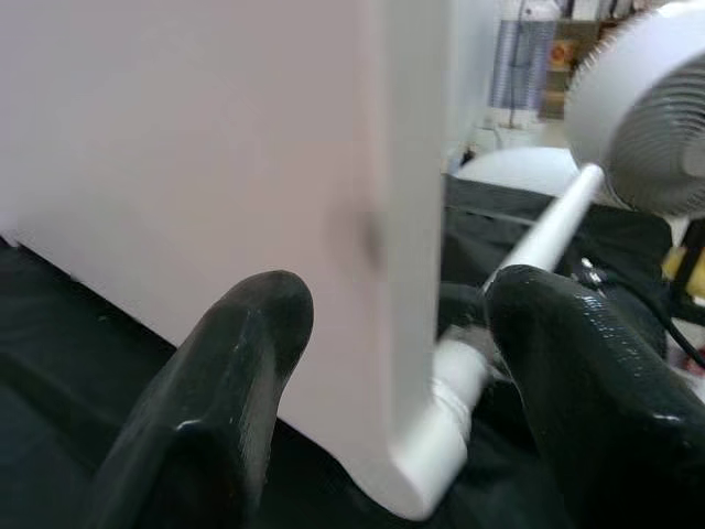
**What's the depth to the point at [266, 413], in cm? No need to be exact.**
7 cm from the camera.

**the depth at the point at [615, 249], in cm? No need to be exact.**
43 cm, roughly.

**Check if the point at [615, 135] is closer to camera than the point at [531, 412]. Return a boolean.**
false

